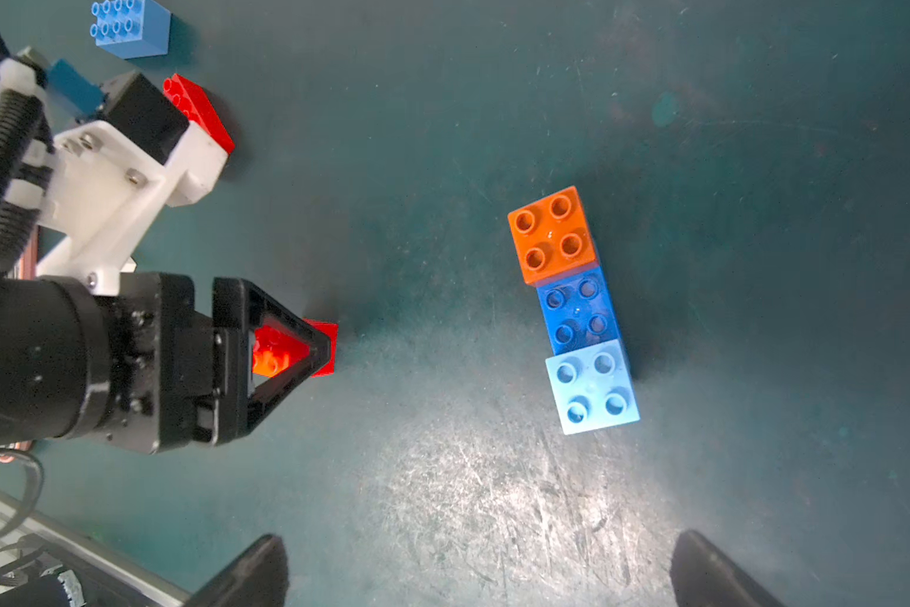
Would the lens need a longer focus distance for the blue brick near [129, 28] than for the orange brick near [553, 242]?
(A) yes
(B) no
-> (A)
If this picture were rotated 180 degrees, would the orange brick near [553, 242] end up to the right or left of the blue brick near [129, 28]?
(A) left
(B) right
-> (A)
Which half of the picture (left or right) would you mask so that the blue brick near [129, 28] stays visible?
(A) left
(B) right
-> (B)
